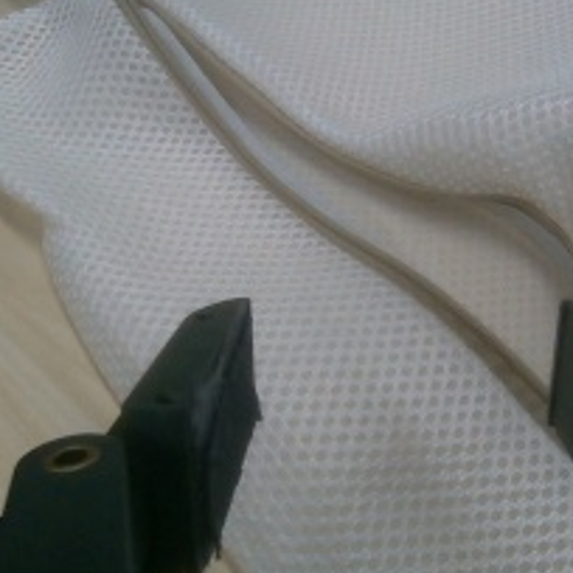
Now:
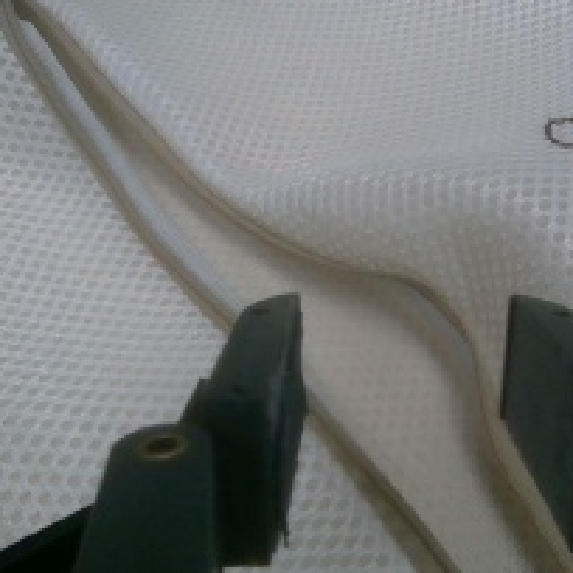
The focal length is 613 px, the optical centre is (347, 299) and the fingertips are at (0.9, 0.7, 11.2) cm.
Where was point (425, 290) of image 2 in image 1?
[524, 205]
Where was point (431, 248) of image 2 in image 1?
[532, 164]
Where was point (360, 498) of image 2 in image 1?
[495, 379]
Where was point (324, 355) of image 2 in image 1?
[438, 273]
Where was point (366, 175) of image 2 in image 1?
[464, 109]
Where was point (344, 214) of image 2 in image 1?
[448, 145]
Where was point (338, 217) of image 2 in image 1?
[443, 148]
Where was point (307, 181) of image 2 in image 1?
[410, 121]
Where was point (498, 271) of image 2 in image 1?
out of view
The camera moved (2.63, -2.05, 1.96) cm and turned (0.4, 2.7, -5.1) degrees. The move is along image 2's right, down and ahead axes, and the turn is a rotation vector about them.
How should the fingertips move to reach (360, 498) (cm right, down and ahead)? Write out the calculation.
Match in image 1: (495, 379)
Lens distortion: small
Without the rotation = (495, 379) rotated by (-0.4, -2.7, 5.1) degrees = (457, 394)
Parallax in y = 394 - 498 = -104 px
Pixels from centre = 394 - 299 = 95 px
Depth = (focal length * move down - pixels from centre * move ahead) / parallax = (613 * (-2.05) - 95 * 1.96) / (-104) = (-1256.65 - 186.2) / (-104) = -1442.85 / (-104) = 13.9 cm
Right of the camera = (x - centre x) * depth / focal length = (360 - 347) * 13.9 / 613 = 0.3 cm
Down from the camera = (y - centre y) * depth / focal length = (498 - 299) * 13.9 / 613 = 4.5 cm
Offset = (right, down, depth) - fingertips = (0.3, 4.5, 13.9) - (0.9, 0.7, 11.2) = (-0.6, 3.8, 2.7) cm
Is that point where the fingertips would close? no
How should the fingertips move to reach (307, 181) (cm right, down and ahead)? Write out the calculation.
Match in image 1: (410, 121)
Lens distortion: small
Without the rotation = (410, 121) rotated by (-0.4, -2.7, 5.1) degrees = (396, 131)
Parallax in x = 396 - 307 = 89 px
Pixels from centre = 396 - 347 = 49 px
Depth = (focal length * move right - pixels from centre * move ahead) / parallax = (613 * 2.63 - 49 * 1.96) / 89 = (1612.19 - 96.04) / 89 = 1516.15 / 89 = 17.0 cm
Right of the camera = (x - centre x) * depth / focal length = (307 - 347) * 17.0 / 613 = -1.1 cm
Down from the camera = (y - centre y) * depth / focal length = (181 - 299) * 17.0 / 613 = -3.3 cm
Offset = (right, down, depth) - fingertips = (-1.1, -3.3, 17.0) - (0.9, 0.7, 11.2) = (-2.0, -4.0, 5.8) cm
Is that point where the fingertips would close? no
